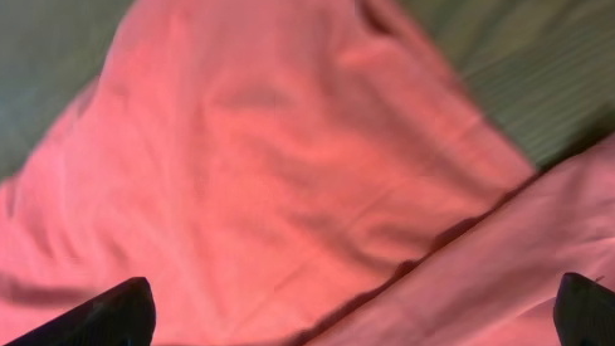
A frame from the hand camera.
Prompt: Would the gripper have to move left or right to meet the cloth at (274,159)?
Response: Left.

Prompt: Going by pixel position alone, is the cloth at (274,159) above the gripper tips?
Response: Yes.

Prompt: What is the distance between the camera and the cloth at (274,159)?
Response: Roughly 24 centimetres.

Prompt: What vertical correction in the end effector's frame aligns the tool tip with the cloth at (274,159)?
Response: Down 3 centimetres.

